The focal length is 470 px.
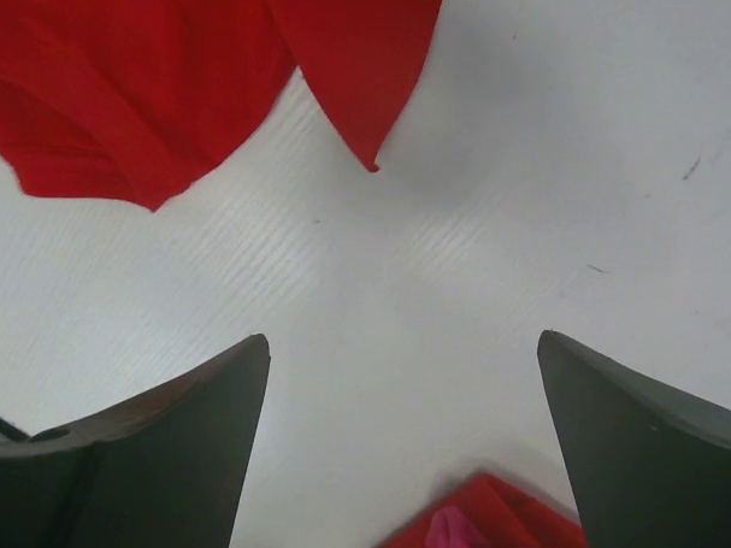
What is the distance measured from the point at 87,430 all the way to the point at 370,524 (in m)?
0.317

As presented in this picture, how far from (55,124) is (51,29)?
0.142ft

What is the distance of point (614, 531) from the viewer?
0.091 meters

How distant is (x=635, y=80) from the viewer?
0.234 meters

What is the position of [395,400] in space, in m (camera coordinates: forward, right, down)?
(0.305, 0.019, 0.082)

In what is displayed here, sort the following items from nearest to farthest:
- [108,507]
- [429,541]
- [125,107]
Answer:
[108,507], [125,107], [429,541]

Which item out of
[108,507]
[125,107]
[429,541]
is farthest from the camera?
[429,541]

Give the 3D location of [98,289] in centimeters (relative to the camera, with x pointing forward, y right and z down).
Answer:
(27.5, -15.8, 0.9)

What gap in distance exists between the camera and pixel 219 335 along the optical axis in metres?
0.287

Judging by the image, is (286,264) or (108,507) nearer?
(108,507)

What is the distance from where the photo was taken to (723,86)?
0.235 m

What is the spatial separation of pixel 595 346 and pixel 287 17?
0.831 ft

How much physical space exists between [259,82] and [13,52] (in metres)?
0.116

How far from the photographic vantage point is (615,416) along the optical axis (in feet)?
0.299

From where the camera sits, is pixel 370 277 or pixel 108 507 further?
pixel 370 277

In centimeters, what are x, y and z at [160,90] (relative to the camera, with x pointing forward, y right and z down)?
(22.9, -10.0, -8.9)

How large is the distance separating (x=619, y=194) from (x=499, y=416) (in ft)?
0.515

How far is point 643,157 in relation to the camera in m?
0.248

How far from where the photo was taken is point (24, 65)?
226 mm

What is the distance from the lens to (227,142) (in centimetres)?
24.3

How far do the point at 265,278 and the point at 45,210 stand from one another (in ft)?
0.413

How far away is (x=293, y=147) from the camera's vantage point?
24.6cm

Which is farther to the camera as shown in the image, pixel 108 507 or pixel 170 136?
pixel 170 136
